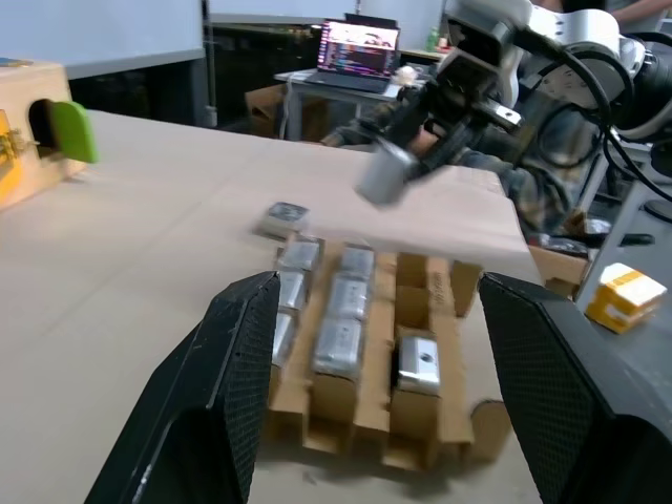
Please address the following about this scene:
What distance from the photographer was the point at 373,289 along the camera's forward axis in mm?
299

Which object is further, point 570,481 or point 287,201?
point 287,201

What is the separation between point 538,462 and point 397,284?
0.848ft

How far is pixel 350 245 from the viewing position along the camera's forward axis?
0.33 meters

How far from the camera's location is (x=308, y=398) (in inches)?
9.10

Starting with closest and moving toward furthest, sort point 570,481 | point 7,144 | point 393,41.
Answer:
point 570,481 → point 7,144 → point 393,41

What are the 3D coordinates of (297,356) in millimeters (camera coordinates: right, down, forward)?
(-23, 62, 253)

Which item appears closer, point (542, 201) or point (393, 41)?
point (542, 201)

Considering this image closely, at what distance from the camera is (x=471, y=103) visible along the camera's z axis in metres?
0.31

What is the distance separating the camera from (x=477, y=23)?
0.26m

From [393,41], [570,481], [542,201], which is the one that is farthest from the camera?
[393,41]

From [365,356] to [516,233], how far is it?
33.6 cm

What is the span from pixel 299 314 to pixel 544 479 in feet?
0.69

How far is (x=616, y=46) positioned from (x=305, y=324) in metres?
0.30

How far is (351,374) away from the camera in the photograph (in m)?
0.22

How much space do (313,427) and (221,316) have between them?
0.19m

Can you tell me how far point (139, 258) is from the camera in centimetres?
39.8

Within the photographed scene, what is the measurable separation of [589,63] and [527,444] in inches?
12.70

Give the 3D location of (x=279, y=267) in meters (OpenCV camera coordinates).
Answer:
(-0.041, 0.009, 0.304)

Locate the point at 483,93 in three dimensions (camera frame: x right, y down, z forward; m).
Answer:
(0.110, -0.120, 0.304)

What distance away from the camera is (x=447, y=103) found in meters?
0.32

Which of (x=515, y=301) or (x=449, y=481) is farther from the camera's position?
(x=449, y=481)

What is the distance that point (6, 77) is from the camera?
1.509ft
